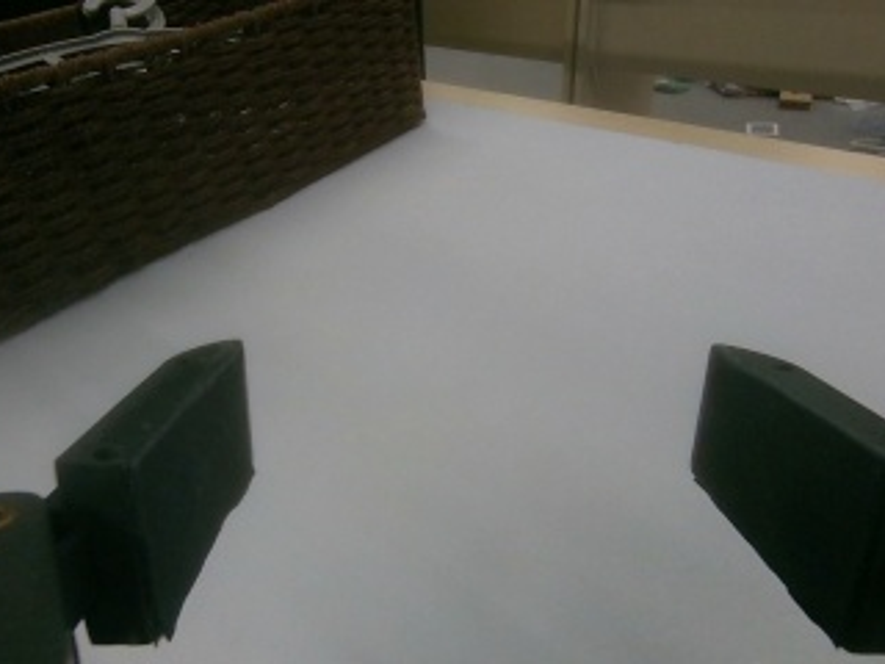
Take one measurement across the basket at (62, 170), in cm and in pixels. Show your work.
Real span ~ 11.6 cm
Opposite edges: (97, 53), (190, 241)
Span in pixels = sqrt((190 - 97)**2 + (241 - 53)**2) = 210 px
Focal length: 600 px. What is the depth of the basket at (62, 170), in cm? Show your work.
Distance = focal length * real span / span in pixels = 600 * 11.6 / 210 = 33.1 cm
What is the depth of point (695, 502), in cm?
21.3
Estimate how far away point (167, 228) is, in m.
0.373
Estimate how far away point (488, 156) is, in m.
0.462
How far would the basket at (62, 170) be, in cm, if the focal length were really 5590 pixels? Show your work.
Distance = focal length * real span / span in pixels = 5590 * 11.6 / 210 = 308.8 cm
